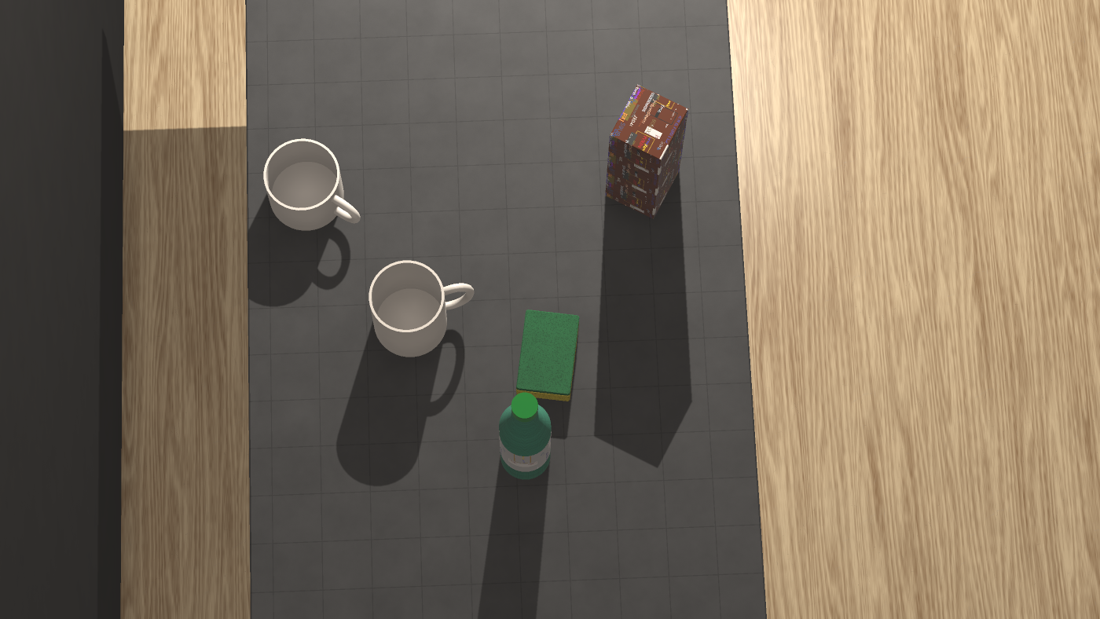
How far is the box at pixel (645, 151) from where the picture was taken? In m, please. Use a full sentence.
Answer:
In this image, the depth of the box at pixel (645, 151) is roughly 3.14m.
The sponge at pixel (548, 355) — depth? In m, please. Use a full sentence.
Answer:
The photo places the sponge at pixel (548, 355) at a depth of 3.25m.
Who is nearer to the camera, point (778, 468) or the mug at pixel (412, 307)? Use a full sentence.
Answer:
Comparing point (778, 468) with the mug at pixel (412, 307), the nearer to the camera is the mug at pixel (412, 307).
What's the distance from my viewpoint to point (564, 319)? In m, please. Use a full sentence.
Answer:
The camera sees point (564, 319) at a depth of 3.26m.
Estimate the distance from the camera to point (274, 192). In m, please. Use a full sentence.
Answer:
Along the camera's viewing axis, point (274, 192) is 3.34m out.
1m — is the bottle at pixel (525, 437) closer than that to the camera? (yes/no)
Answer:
No.
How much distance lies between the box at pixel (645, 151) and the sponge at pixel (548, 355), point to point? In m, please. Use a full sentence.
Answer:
Measured in 3D, the distance from the box at pixel (645, 151) to the sponge at pixel (548, 355) is 0.29m.
